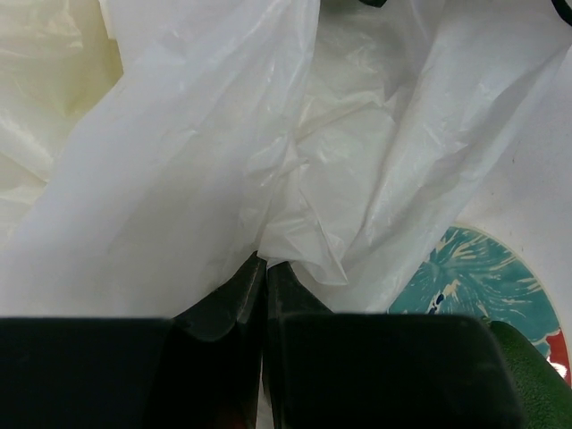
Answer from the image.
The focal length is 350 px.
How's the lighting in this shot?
Fairly dim and soft
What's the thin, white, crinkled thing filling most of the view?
It looks like a thin plastic bag or sheet.
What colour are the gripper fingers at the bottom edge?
Black
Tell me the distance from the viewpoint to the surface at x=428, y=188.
approx. 22.8 centimetres
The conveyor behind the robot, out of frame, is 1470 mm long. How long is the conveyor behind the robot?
The conveyor is 1470 mm long.
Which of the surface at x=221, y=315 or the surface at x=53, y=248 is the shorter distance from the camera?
the surface at x=221, y=315
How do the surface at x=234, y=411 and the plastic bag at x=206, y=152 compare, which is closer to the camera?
the surface at x=234, y=411
